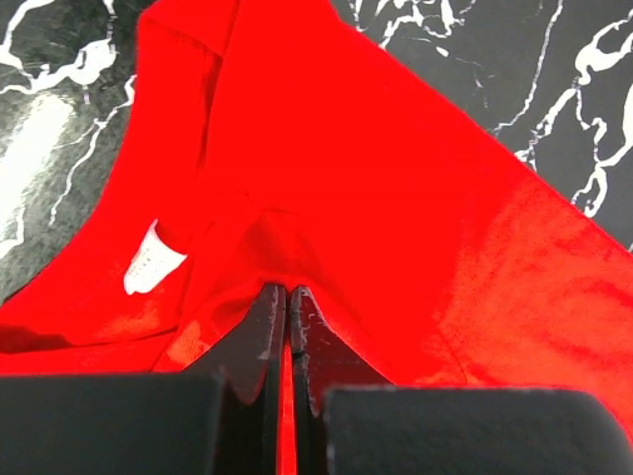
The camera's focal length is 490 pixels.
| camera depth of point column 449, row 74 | 232 mm |
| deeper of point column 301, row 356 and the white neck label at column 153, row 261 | the white neck label at column 153, row 261 |
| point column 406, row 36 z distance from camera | 221 mm |
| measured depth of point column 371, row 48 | 212 mm |
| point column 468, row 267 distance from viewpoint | 261 mm |
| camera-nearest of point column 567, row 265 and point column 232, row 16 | point column 232, row 16 |
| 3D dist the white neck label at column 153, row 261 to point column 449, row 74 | 159 mm |
